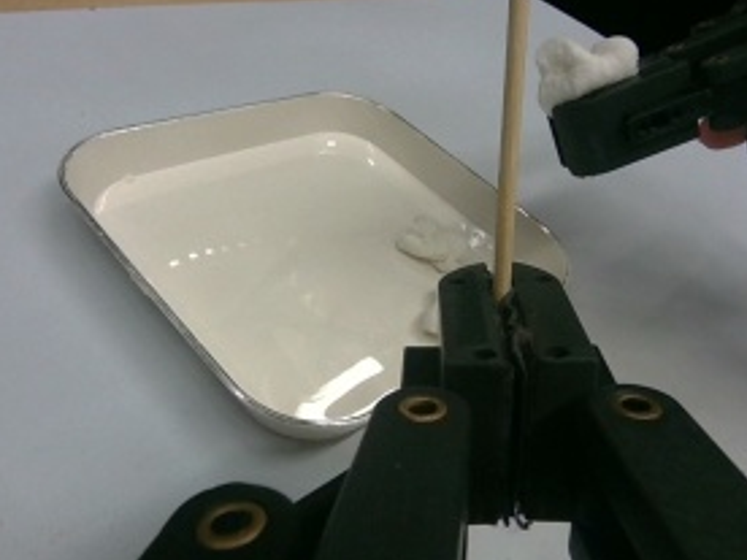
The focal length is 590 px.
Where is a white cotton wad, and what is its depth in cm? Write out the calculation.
Pixel: (583, 66)
Edge pixels: (538, 81), (630, 40)
Span in pixels = sqrt((630 - 538)**2 + (81 - 40)**2) = 101 px
Physical span ~ 2.9 cm
Distance from the camera = focal length * physical span / span in pixels = 590 * 2.9 / 101 = 16.9 cm
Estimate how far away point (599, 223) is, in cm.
30.7
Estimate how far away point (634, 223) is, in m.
0.32
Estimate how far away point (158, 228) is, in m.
0.21
